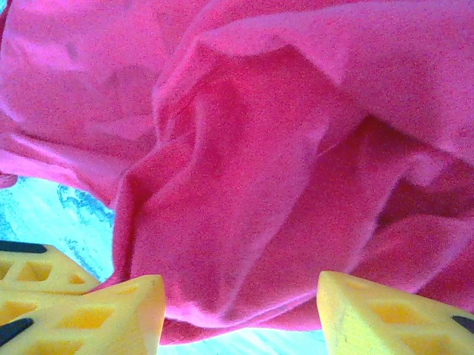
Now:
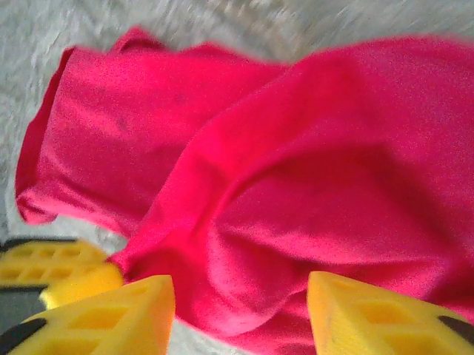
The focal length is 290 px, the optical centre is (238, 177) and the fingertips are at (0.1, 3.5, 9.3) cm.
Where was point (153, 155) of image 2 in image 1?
[109, 83]
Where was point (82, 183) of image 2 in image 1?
[37, 131]
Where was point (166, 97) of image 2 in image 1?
[115, 7]
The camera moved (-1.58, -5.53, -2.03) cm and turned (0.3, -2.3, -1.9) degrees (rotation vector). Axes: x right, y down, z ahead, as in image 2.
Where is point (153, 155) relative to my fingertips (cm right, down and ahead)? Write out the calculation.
In image 1: (109, 83)
Lens distortion: small
With the camera's turn undone = (109, 83) rotated by (-0.3, 2.3, 1.9) degrees = (126, 82)
Parallax in y = 82 - 155 = -73 px
Pixels from centre = 82 - 177 = -95 px
Depth = (focal length × move down - pixels from centre × move ahead) / parallax = (290 × (-5.53) - (-95) × (-2.03)) / (-73) = (-1603.7 - 192.85) / (-73) = -1796.55 / (-73) = 24.6 cm
Right of the camera = (x - centre x) × depth / focal length = (153 - 238) × 24.6 / 290 = -7.2 cm
Down from the camera = (y - centre y) × depth / focal length = (155 - 177) × 24.6 / 290 = -1.9 cm
Offset = (right, down, depth) - fingertips = (-7.2, -1.9, 24.6) - (0.1, 3.5, 9.3) = (-7.3, -5.4, 15.3) cm
Would the fingertips close on that exact spot? no
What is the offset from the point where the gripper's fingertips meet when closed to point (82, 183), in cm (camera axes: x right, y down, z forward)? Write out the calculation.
In image 1: (37, 131)
Lens distortion: small
With the camera's turn undone = (37, 131) rotated by (-0.3, 2.3, 1.9) degrees = (55, 127)
Parallax in y = 127 - 183 = -56 px
Pixels from centre = 127 - 177 = -50 px
Depth = (focal length × move down - pixels from centre × move ahead) / parallax = (290 × (-5.53) - (-50) × (-2.03)) / (-56) = (-1603.7 - 101.5) / (-56) = -1705.2 / (-56) = 30.4 cm
Right of the camera = (x - centre x) × depth / focal length = (82 - 238) × 30.4 / 290 = -16.4 cm
Down from the camera = (y - centre y) × depth / focal length = (183 - 177) × 30.4 / 290 = 0.6 cm
Offset = (right, down, depth) - fingertips = (-16.4, 0.6, 30.4) - (0.1, 3.5, 9.3) = (-16.5, -2.9, 21.1) cm
Would the fingertips close on that exact spot? no
